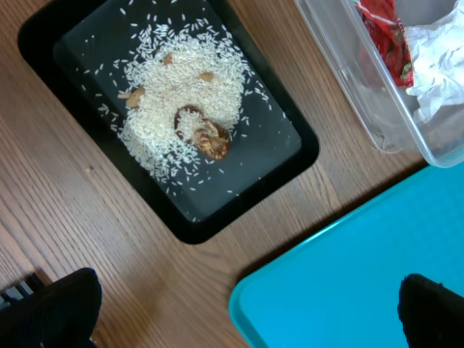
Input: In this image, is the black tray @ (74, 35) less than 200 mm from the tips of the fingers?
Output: no
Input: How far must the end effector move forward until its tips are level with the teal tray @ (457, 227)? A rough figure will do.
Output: 264 mm
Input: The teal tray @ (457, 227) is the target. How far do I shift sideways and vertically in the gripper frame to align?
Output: right 268 mm / down 168 mm
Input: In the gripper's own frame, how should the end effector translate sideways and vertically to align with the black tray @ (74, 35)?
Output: left 182 mm / up 61 mm
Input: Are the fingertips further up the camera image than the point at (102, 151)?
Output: no
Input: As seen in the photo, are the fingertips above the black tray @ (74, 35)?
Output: no
